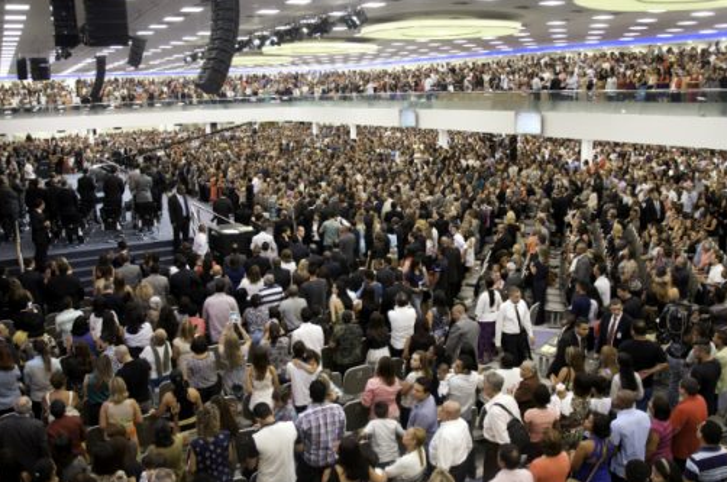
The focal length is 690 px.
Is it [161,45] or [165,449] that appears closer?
[165,449]

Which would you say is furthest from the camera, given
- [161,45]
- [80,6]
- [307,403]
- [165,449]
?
[161,45]

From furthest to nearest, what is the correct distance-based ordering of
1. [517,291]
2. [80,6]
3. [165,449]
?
1. [80,6]
2. [517,291]
3. [165,449]

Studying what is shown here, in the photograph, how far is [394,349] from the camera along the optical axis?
319 inches

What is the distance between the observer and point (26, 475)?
519cm

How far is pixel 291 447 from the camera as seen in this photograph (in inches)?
203

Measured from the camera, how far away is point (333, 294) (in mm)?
8745

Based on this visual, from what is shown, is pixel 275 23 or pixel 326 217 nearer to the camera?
pixel 326 217

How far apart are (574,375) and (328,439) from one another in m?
2.20

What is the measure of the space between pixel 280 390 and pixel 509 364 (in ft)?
6.86

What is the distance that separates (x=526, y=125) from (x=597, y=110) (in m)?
2.83

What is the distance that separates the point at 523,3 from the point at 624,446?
1544 centimetres

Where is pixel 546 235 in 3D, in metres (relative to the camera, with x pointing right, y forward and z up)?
(3.09, 11.73, 0.10)

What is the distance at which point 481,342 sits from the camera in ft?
30.4

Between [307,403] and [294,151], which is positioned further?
[294,151]

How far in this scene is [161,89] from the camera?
43422 mm

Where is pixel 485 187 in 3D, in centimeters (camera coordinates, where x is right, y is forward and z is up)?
(308, 1747, 135)

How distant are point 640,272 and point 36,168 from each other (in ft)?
69.2

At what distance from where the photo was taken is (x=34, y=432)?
534cm

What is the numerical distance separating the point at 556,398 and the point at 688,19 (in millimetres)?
20828

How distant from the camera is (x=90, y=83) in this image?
160ft

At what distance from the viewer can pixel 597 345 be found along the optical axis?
336 inches

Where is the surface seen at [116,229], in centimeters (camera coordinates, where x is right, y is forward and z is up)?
(-535, 1502, 25)
